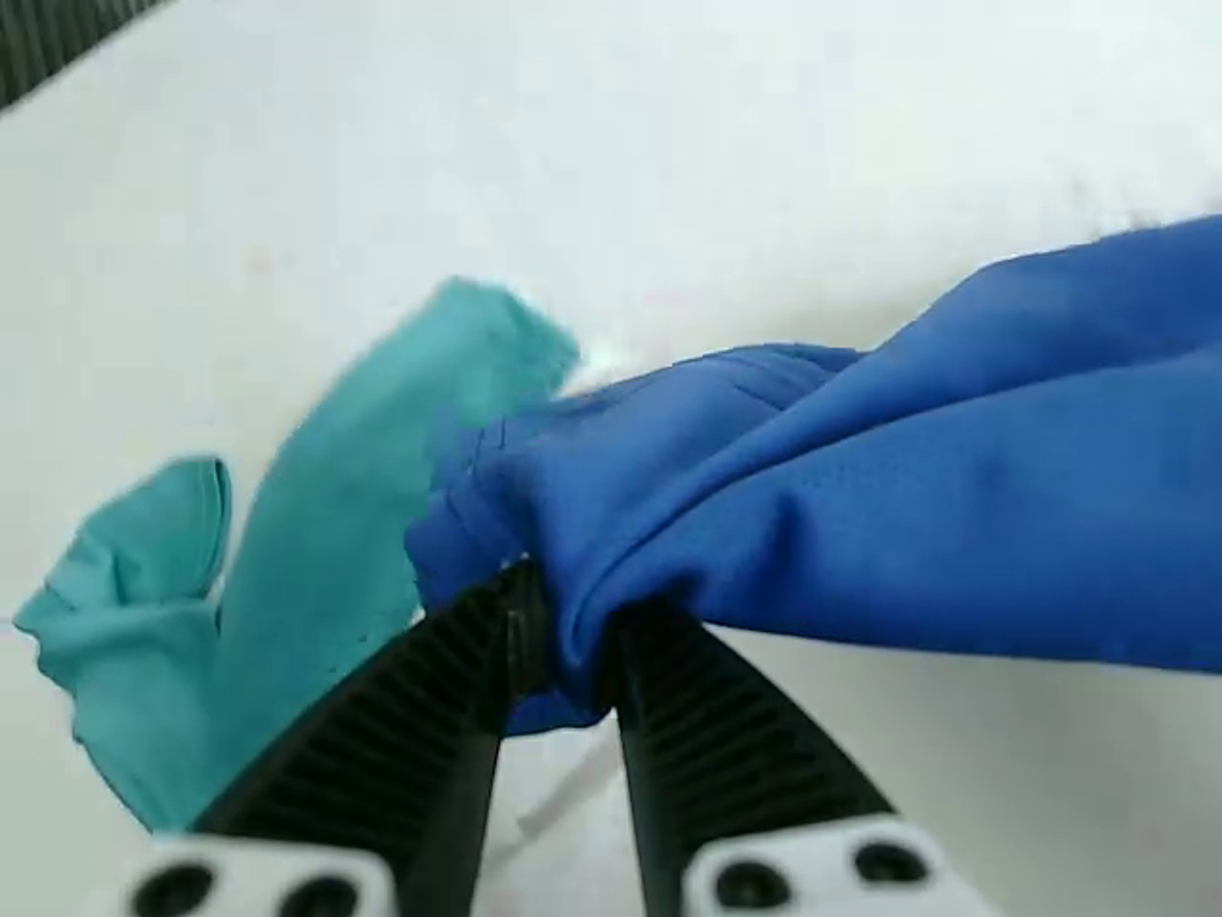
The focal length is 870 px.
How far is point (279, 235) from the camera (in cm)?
36.4
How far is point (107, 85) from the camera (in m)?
0.395
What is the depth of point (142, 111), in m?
0.388
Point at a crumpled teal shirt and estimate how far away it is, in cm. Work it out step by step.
Position in the image: (287, 593)
Opposite edges: (72, 731), (534, 310)
Span in pixels = sqrt((534 - 72)**2 + (731 - 310)**2) = 625 px
Real span ~ 26.0 cm
Depth = focal length * real span / span in pixels = 870 * 26.0 / 625 = 36.2 cm
